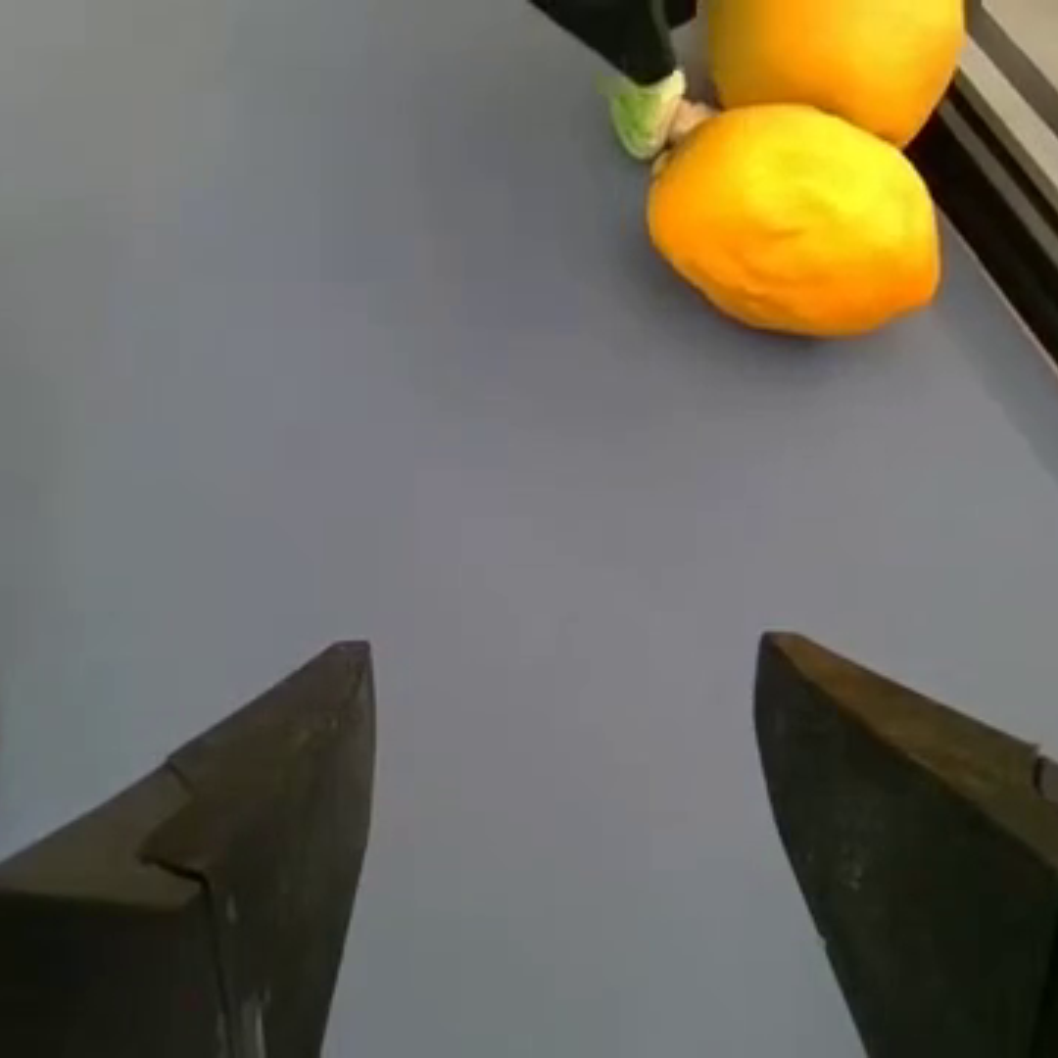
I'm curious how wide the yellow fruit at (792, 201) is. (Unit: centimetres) 7.2
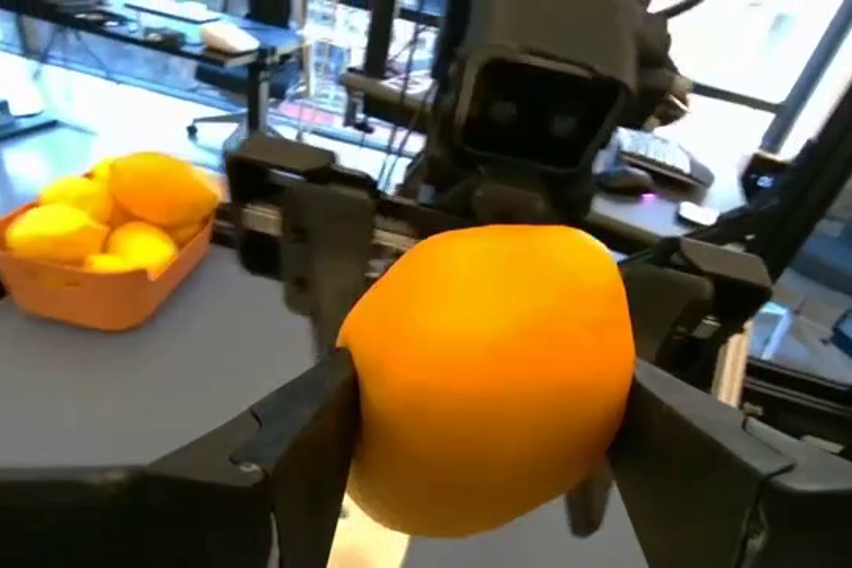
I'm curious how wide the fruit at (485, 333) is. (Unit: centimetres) 4.7
